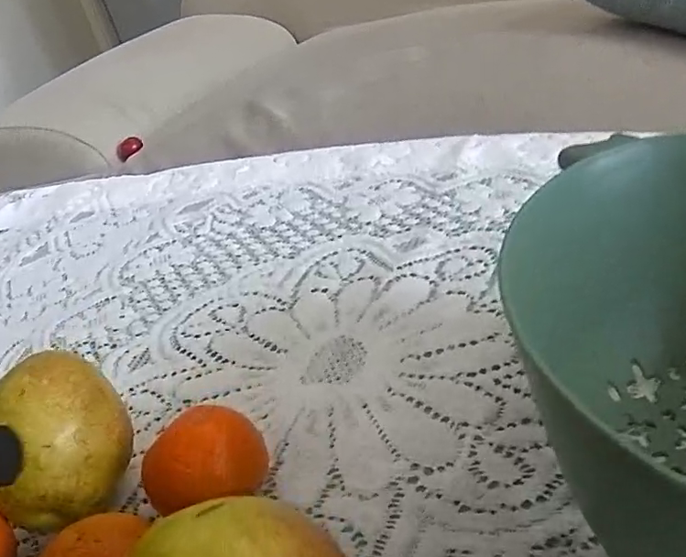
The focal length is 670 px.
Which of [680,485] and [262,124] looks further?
[262,124]

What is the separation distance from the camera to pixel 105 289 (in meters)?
0.436

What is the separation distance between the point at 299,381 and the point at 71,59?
114.78 inches

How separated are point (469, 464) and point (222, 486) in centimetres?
8.6

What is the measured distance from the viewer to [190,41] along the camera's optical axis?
3.652ft

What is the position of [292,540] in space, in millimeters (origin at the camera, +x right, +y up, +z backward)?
(-11, -60, -151)

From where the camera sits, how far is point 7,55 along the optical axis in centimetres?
244.0

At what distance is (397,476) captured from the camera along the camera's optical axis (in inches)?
9.16

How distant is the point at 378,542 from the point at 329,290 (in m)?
0.168

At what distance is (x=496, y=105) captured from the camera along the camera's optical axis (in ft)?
1.885

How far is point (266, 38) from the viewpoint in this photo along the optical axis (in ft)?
3.972

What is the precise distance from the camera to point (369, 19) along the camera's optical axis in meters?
1.206

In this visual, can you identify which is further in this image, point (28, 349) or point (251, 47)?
point (251, 47)

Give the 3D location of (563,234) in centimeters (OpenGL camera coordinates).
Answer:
(7.1, 1.6, -21.3)

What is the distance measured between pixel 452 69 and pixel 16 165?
57.4cm

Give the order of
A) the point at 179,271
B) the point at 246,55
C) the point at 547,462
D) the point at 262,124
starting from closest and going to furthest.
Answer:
the point at 547,462, the point at 179,271, the point at 262,124, the point at 246,55

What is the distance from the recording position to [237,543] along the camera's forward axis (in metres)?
0.147
